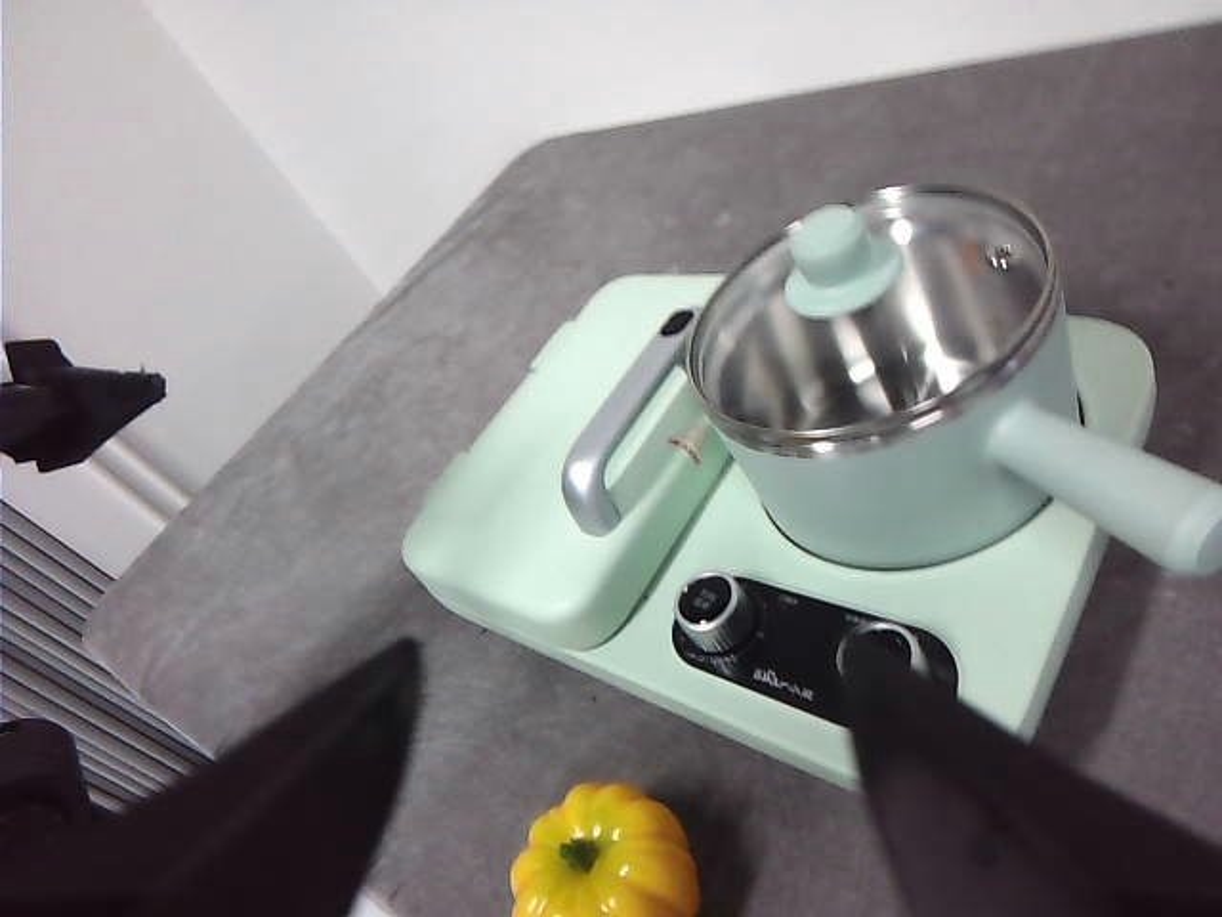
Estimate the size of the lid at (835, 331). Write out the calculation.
Physical size: about 15.5 cm
Endpoints: (695, 385), (1050, 249)
Apparent size = sqrt((1050 - 695)^2 + (385 - 249)^2) = 380 px
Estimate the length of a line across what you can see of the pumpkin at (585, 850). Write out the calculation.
Physical size: about 7.3 cm
Endpoints: (524, 850), (688, 850)
Apparent size = 688 - 524 = 164 px
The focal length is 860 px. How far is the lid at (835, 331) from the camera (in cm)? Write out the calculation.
Distance = focal length * physical size / apparent size = 860 * 15.5 / 380 = 35.1 cm
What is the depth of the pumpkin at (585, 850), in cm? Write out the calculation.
Distance = focal length * physical size / apparent size = 860 * 7.3 / 164 = 38.3 cm
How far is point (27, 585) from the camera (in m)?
1.394
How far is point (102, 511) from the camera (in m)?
1.476
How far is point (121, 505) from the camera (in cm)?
149.2
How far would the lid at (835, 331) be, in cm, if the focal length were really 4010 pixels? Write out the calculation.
Distance = focal length * physical size / apparent size = 4010 * 15.5 / 380 = 163.6 cm
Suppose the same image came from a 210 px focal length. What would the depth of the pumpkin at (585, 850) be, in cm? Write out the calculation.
Distance = focal length * physical size / apparent size = 210 * 7.3 / 164 = 9.3 cm
